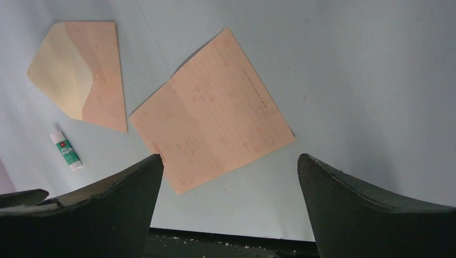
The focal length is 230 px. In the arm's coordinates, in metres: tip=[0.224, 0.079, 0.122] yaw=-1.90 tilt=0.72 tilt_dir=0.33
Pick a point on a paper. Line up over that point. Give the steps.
Paper: pixel (209, 122)
Spot straight below the gripper: (280, 114)
Offset right in the image ≈ -0.087 m
Offset up in the image ≈ -0.021 m
Image right, in the arm's axes = (cos(yaw), sin(yaw)) = (cos(-1.90), sin(-1.90)) = (-0.323, -0.946)
Image up, in the arm's axes = (-sin(yaw), cos(yaw)) = (0.946, -0.323)
Move = offset right * image right + offset up * image up = -0.087 * (-0.323, -0.946) + (-0.021) * (0.946, -0.323) = (0.008, 0.089) m
Target = tip + move = (0.224, 0.079) + (0.008, 0.089) = (0.232, 0.168) m
Distance to move = sqrt(0.008^2 + 0.089^2) = 0.089 m
Already lined up (within 0.02 m)? 0.089 >= 0.02, so no
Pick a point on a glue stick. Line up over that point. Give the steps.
Glue stick: pixel (61, 142)
Spot straight below the gripper: (280, 114)
Offset right in the image ≈ -0.414 m
Offset up in the image ≈ -0.102 m
Image right, in the arm's axes = (cos(yaw), sin(yaw)) = (cos(-1.90), sin(-1.90)) = (-0.323, -0.946)
Image up, in the arm's axes = (-sin(yaw), cos(yaw)) = (0.946, -0.323)
Move = offset right * image right + offset up * image up = -0.414 * (-0.323, -0.946) + (-0.102) * (0.946, -0.323) = (0.037, 0.425) m
Target = tip + move = (0.224, 0.079) + (0.037, 0.425) = (0.261, 0.504) m
Distance to move = sqrt(0.037^2 + 0.425^2) = 0.427 m
Already lined up (within 0.02 m)? 0.427 >= 0.02, so no
